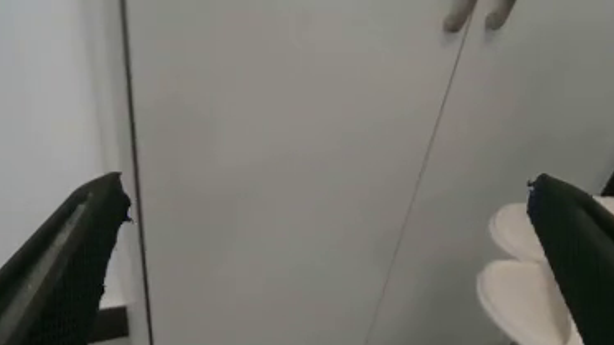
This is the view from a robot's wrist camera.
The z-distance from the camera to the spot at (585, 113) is 17.0 inches.
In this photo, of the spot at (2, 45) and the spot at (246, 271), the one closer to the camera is the spot at (246, 271).
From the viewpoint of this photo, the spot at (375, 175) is 14.9 inches away.
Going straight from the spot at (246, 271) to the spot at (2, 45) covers 11.2 inches.
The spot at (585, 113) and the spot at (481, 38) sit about 5.8 inches from each other.
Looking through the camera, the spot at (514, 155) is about 16.8 inches away.
